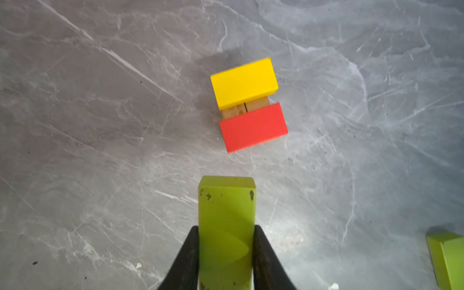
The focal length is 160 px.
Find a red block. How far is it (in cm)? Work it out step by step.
Pixel: (253, 128)
Endpoints: (223, 137), (284, 118)
Size in pixels = sqrt((284 - 223)^2 + (137 - 118)^2) = 64 px
Real size: about 5.9 cm
Depth = focal length * real size / size in pixels = 160 * 5.9 / 64 = 14.8 cm
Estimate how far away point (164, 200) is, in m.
0.21
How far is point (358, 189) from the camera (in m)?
0.21
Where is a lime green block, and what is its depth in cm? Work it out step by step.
Pixel: (226, 194)
Endpoints: (199, 232), (253, 232)
Size in pixels = 253 - 199 = 54 px
Real size: about 2.8 cm
Depth = focal length * real size / size in pixels = 160 * 2.8 / 54 = 8.3 cm
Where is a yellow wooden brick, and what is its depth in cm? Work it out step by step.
Pixel: (243, 83)
Endpoints: (214, 93), (274, 74)
Size in pixels = sqrt((274 - 214)^2 + (93 - 74)^2) = 63 px
Real size: about 5.9 cm
Depth = focal length * real size / size in pixels = 160 * 5.9 / 63 = 15.0 cm
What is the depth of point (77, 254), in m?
0.21
